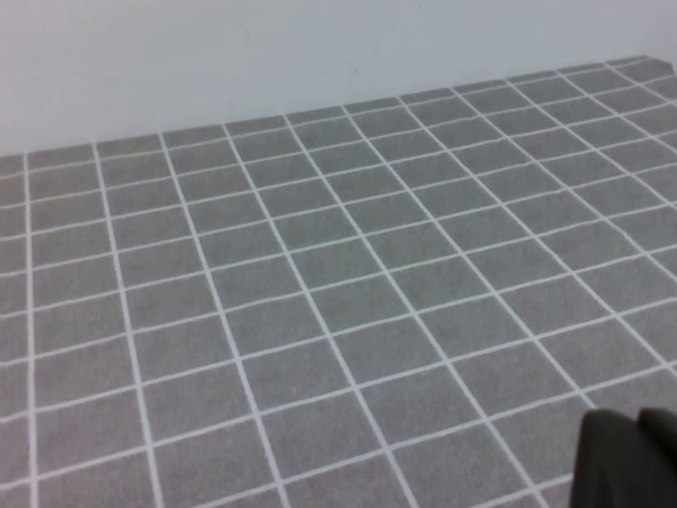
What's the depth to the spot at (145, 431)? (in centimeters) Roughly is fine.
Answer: 28 centimeters
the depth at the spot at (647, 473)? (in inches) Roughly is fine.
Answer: 4 inches
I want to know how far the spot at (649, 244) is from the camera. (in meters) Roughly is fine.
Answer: 0.37 meters
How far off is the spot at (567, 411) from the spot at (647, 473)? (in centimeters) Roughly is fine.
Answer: 20 centimeters
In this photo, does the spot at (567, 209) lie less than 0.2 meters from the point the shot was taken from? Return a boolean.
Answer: false
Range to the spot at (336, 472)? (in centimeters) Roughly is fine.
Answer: 26 centimeters
